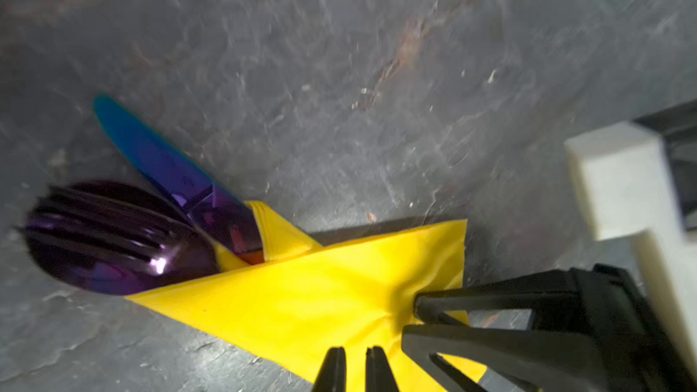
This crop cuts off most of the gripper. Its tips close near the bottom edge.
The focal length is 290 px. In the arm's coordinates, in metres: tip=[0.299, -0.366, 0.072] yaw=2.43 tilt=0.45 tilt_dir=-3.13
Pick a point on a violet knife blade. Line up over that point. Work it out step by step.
Violet knife blade: pixel (215, 210)
Going straight down, the gripper lands at: (314, 292)
Error right in the picture ≈ -0.040 m
Error up in the picture ≈ 0.039 m
Picture right, in the arm's axes = (cos(yaw), sin(yaw)) = (cos(2.43), sin(2.43)) = (-0.757, 0.653)
Picture up, in the arm's axes = (-sin(yaw), cos(yaw)) = (-0.653, -0.757)
Move = error right × picture right + error up × picture up = -0.040 × (-0.757, 0.653) + 0.039 × (-0.653, -0.757) = (0.005, -0.056) m
New position = tip + move = (0.299, -0.366) + (0.005, -0.056) = (0.304, -0.422) m
Distance to move = √(0.005² + (-0.056)²) = 0.056 m
Lined up already (within 0.02 m)? 0.056 ≥ 0.02, so no
